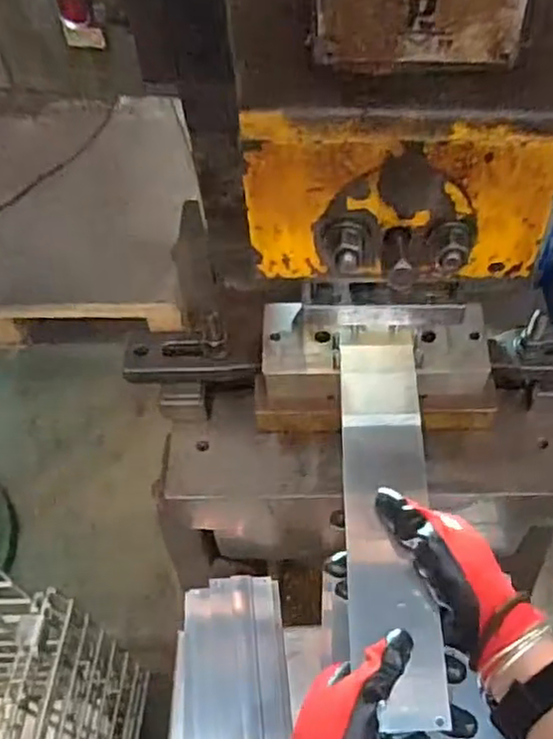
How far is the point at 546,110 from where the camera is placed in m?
0.358

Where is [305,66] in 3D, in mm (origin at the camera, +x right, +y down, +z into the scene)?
(18, -137, 363)

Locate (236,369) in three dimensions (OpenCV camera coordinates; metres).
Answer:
(-0.030, 0.008, 0.590)

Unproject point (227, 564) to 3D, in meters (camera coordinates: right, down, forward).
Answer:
(-0.056, 0.237, 0.771)

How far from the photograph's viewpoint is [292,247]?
0.414m

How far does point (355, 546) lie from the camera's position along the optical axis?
45.1cm

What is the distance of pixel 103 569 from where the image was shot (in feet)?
4.276

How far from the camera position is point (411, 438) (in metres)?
0.495

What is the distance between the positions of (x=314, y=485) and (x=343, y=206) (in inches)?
10.04

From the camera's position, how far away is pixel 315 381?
0.567 meters

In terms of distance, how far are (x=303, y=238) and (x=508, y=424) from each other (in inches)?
10.54

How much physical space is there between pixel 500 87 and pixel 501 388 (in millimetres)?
299

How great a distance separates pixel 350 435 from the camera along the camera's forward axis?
0.512 m

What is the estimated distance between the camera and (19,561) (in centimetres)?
124.2

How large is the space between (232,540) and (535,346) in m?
0.337

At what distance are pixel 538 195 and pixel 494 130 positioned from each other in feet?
0.142

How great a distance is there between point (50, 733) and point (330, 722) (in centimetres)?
49.9

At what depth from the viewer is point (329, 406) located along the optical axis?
1.848 ft
